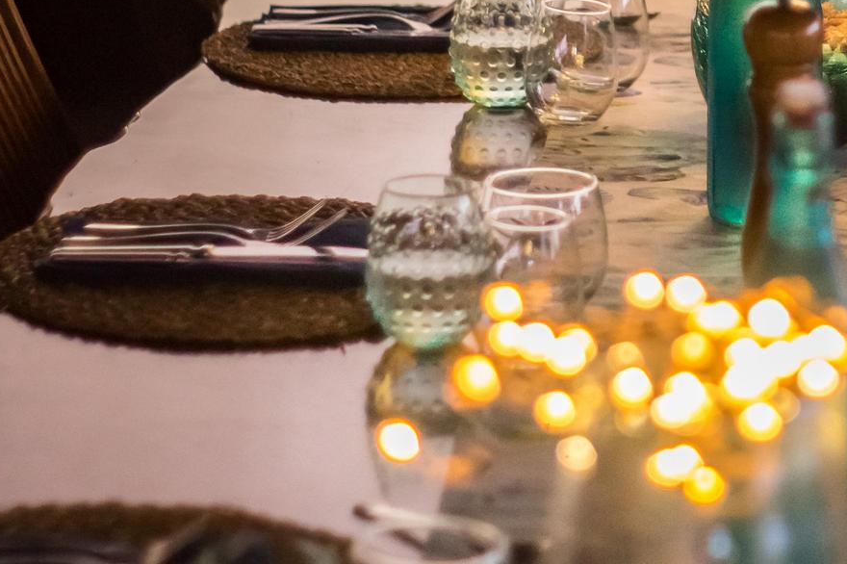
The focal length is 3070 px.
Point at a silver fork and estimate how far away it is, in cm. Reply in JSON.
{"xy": [205, 228], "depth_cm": 232.1}
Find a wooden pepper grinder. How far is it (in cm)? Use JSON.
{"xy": [776, 65], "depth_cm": 198.0}
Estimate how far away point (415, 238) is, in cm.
211.5
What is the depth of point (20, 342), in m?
2.193
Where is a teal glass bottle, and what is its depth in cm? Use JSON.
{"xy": [820, 263], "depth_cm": 195.2}
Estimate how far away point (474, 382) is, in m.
1.997
